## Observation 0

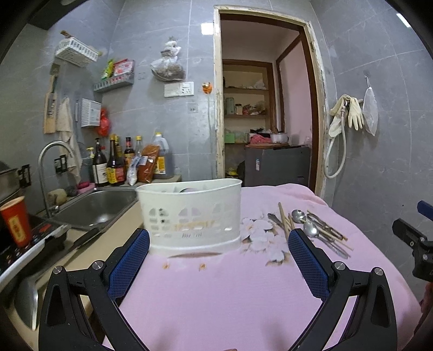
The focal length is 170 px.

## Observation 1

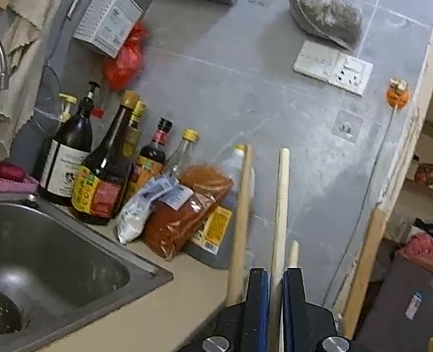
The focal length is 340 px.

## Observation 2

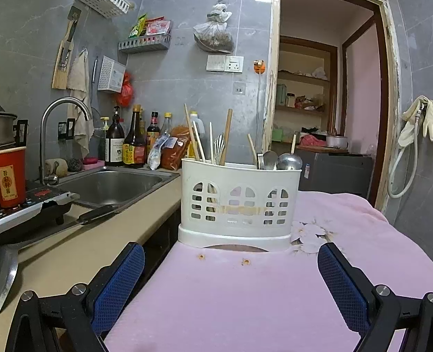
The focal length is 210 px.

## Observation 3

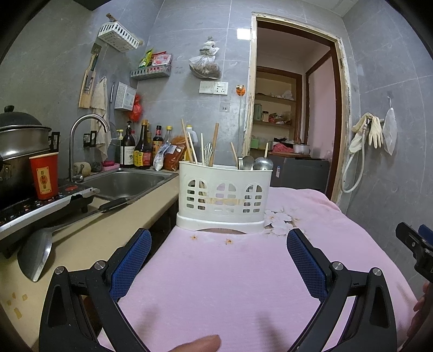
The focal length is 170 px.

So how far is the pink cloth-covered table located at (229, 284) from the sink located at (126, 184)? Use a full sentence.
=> Measured in 3D, the distance from the pink cloth-covered table located at (229, 284) to the sink located at (126, 184) is 29.7 inches.
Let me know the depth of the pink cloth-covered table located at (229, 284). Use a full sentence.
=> The pink cloth-covered table located at (229, 284) appears at a camera distance of 7.2 inches.
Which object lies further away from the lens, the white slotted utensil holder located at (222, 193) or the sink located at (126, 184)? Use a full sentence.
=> Of the white slotted utensil holder located at (222, 193) and the sink located at (126, 184), the one with the larger depth is the sink.
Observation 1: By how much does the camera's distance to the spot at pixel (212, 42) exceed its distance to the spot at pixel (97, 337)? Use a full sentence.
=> The depth of the spot at pixel (212, 42) exceeds that of the spot at pixel (97, 337) by 19.9 inches.
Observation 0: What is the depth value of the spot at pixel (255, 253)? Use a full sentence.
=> From the look of it, the spot at pixel (255, 253) is 11.0 inches from the camera.
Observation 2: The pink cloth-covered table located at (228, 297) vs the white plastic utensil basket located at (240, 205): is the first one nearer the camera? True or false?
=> True.
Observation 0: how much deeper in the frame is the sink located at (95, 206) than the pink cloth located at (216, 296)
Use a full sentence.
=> From the camera, the sink located at (95, 206) is more distant than the pink cloth located at (216, 296) by 17.7 inches.
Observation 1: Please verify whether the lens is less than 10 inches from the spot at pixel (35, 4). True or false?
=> False.
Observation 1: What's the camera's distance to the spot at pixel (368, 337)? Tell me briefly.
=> The spot at pixel (368, 337) sits 50.1 inches from the camera.
